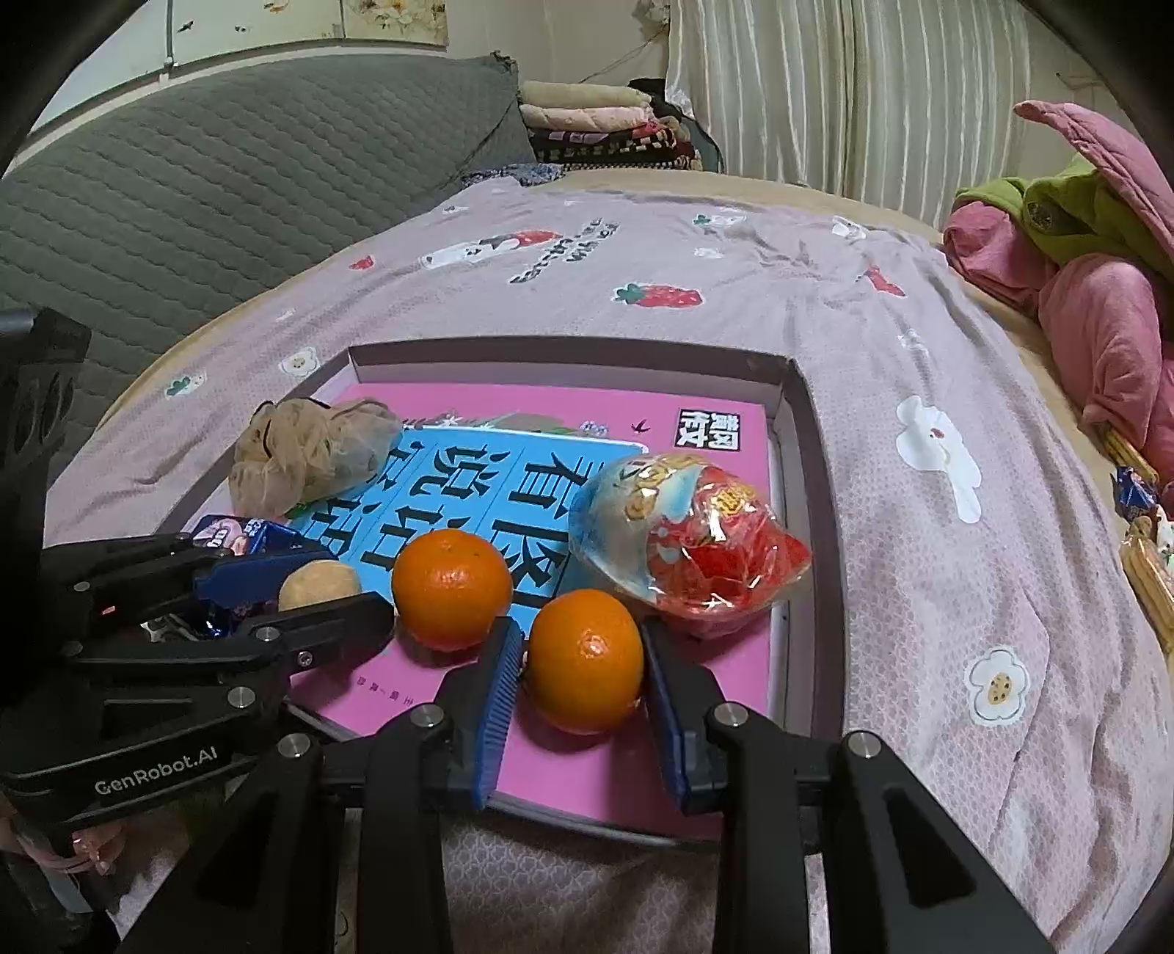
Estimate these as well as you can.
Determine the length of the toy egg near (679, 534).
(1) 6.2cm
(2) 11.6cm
1
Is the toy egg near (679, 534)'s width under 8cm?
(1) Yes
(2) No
1
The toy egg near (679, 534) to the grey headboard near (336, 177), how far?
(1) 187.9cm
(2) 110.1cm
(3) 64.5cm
2
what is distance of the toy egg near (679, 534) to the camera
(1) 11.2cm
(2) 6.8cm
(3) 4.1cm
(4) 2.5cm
1
